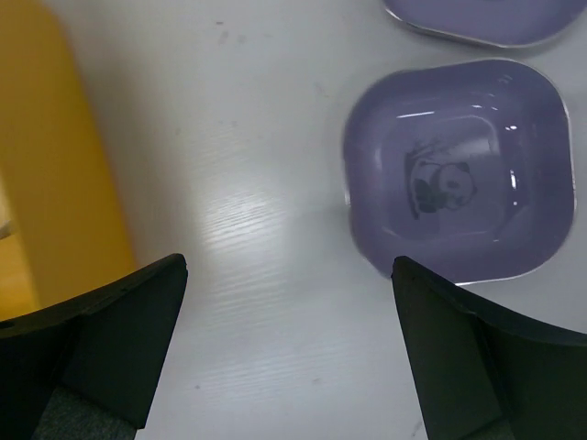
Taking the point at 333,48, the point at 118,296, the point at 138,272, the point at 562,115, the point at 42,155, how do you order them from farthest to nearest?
the point at 333,48
the point at 562,115
the point at 42,155
the point at 138,272
the point at 118,296

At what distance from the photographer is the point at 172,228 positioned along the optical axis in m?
0.290

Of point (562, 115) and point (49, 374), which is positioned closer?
point (49, 374)

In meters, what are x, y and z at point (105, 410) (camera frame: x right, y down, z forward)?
(-0.049, 0.048, 0.089)

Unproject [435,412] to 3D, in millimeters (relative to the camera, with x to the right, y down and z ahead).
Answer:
(38, 56, 102)

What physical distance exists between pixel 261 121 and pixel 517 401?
25.0cm

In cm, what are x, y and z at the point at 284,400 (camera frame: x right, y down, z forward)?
(-1.4, 14.8, 28.9)

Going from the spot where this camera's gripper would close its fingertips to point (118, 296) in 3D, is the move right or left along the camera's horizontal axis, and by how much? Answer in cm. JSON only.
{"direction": "left", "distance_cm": 4.3}

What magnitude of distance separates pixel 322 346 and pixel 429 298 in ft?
0.639

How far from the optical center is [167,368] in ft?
0.978

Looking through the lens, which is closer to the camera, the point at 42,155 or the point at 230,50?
the point at 42,155

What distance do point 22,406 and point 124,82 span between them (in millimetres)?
281

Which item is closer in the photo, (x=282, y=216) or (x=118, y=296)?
(x=118, y=296)

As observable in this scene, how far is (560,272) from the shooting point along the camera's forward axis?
0.859 ft

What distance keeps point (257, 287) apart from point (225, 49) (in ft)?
0.615

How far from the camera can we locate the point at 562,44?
0.830 ft

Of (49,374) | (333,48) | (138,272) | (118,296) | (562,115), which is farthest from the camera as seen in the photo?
(333,48)

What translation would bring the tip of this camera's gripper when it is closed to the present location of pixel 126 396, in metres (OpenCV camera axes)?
(-0.043, 0.031, -0.050)

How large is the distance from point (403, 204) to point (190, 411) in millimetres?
243

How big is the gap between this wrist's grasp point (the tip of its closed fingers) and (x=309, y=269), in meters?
0.134

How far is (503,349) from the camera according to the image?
0.067 m

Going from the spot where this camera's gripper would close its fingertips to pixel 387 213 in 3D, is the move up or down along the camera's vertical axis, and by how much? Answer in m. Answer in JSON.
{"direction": "up", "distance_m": 0.022}

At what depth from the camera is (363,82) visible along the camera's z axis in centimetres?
26.9

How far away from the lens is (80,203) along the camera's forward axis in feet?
0.758

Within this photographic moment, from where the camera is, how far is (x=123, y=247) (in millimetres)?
272

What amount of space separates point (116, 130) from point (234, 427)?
0.861 feet

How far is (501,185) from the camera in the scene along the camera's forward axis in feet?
0.857
